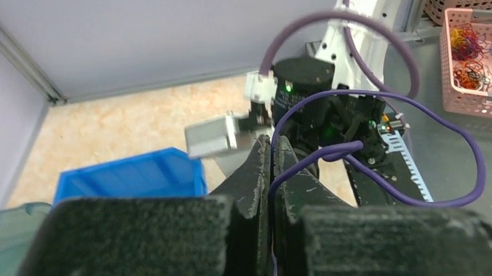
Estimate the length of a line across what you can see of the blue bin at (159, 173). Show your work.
Actual span ≈ 24.7 cm
Edge pixels: (59, 179), (203, 170)
Apparent span = √((203 − 59)² + (179 − 170)²) = 144 px
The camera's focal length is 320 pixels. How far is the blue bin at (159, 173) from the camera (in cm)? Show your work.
Depth = focal length × actual span / apparent span = 320 × 24.7 / 144 = 54.9 cm
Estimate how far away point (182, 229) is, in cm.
3.2
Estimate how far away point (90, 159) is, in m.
0.704
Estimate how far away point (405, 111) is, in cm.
71.1
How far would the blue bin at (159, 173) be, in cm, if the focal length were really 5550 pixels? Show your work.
Depth = focal length × actual span / apparent span = 5550 × 24.7 / 144 = 952.0 cm
